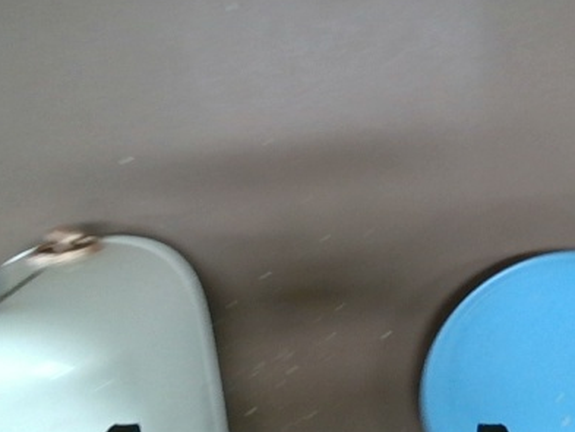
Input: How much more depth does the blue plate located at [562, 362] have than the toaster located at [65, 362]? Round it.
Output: about 0.16 metres
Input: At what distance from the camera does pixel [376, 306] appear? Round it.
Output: about 0.40 metres
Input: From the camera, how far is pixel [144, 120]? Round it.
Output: about 0.38 metres
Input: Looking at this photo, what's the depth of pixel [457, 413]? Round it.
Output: about 0.41 metres
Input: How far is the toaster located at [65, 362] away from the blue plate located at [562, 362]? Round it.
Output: about 0.34 metres
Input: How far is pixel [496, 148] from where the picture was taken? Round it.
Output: about 0.38 metres
